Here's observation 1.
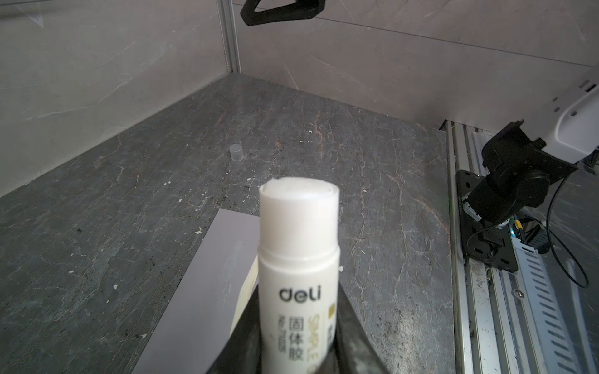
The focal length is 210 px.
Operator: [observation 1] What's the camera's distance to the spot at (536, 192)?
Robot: 280 mm.
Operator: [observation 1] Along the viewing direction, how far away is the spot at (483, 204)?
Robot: 345 mm.
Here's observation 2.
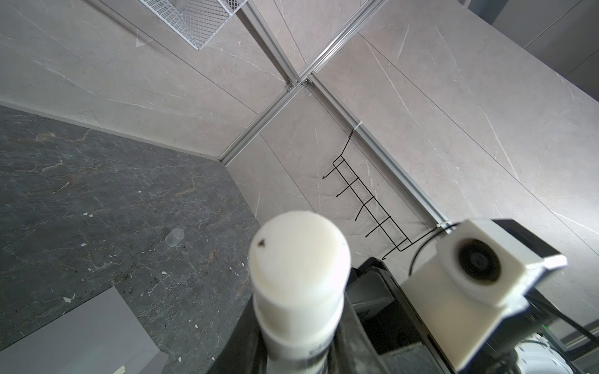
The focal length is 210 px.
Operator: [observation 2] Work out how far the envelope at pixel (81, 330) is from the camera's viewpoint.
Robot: 255 mm.
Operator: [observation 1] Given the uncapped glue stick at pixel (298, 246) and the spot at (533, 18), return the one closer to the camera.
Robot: The uncapped glue stick at pixel (298, 246).
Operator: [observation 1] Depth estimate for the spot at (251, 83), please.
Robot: 692 mm.
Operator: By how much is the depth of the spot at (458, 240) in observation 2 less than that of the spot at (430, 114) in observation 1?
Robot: 490 mm.
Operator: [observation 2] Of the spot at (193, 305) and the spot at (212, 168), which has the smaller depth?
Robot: The spot at (193, 305).
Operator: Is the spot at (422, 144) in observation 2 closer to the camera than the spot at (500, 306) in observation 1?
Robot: No.
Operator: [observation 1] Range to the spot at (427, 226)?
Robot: 359 mm.
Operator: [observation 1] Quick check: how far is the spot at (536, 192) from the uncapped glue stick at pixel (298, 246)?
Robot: 392 mm.
